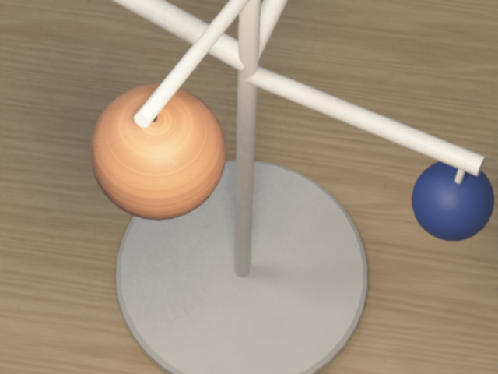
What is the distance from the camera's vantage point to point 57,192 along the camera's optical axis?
99.7 centimetres

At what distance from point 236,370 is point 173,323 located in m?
0.05

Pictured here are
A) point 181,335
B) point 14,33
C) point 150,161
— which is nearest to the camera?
point 150,161

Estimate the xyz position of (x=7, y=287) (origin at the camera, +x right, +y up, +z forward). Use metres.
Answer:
(-0.152, -0.063, 0.969)

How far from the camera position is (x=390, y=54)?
1.05 meters

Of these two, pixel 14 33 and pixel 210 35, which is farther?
pixel 14 33

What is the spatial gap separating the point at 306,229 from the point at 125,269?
0.384 feet

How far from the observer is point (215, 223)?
97.4 centimetres

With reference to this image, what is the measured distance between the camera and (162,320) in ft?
3.10

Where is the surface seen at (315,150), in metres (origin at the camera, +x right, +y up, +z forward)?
(0.044, 0.024, 1.013)

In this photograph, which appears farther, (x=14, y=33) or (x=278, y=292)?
(x=14, y=33)

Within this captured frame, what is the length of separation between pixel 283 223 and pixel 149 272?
9.1 centimetres

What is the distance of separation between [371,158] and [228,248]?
0.389ft

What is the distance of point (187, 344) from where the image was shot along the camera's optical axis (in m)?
0.94

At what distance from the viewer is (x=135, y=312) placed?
37.31 inches

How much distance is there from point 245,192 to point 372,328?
162 millimetres

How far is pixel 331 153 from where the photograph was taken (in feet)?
3.32

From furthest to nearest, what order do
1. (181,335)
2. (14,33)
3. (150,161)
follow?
(14,33)
(181,335)
(150,161)

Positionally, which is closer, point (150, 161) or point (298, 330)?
point (150, 161)

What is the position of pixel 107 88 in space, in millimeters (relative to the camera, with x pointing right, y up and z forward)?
(-95, 66, 1031)

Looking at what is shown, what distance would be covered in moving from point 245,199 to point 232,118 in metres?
0.17

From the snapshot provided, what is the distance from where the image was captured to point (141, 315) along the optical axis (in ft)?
3.11

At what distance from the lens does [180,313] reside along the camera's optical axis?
948 millimetres
